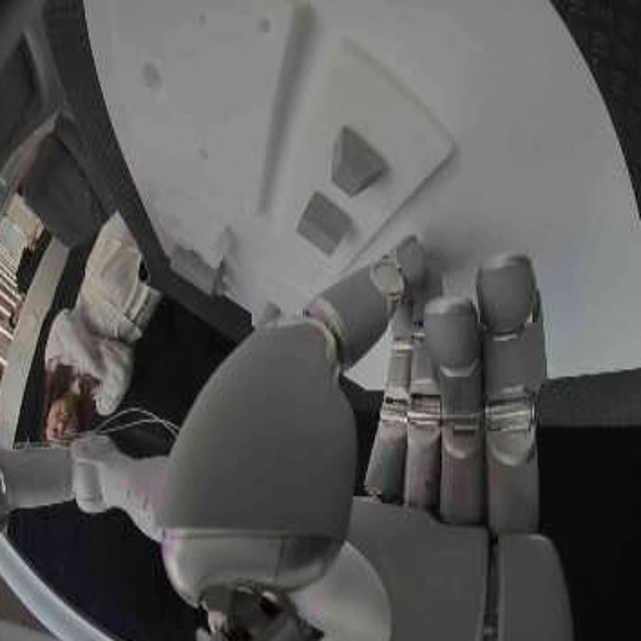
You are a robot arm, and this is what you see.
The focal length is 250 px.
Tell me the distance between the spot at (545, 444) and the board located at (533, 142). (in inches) approx. 10.0 inches
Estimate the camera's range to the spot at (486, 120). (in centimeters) approx. 6.3 centimeters
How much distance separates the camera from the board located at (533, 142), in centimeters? approx. 5.7 centimeters
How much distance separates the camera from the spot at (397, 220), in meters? approx. 0.117 meters
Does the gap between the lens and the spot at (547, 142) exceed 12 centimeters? no
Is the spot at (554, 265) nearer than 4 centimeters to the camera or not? no
